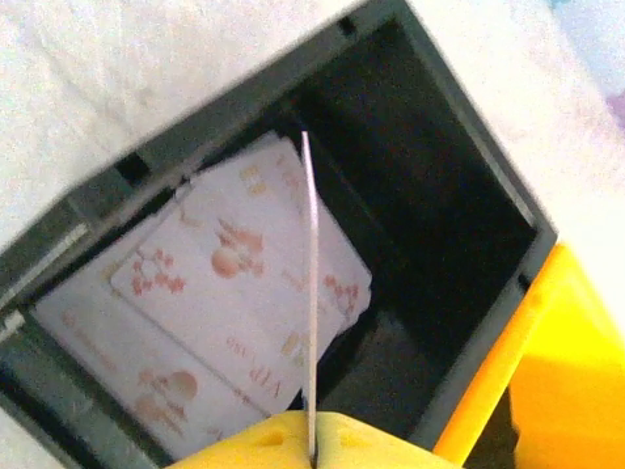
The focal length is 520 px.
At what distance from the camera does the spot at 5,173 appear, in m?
0.177 metres.

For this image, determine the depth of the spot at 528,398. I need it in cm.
25.7 centimetres.

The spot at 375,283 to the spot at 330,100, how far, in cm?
8.9 centimetres.

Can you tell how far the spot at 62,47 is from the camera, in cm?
19.7 centimetres.

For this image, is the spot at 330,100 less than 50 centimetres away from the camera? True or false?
True.

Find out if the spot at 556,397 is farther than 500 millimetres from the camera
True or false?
False.

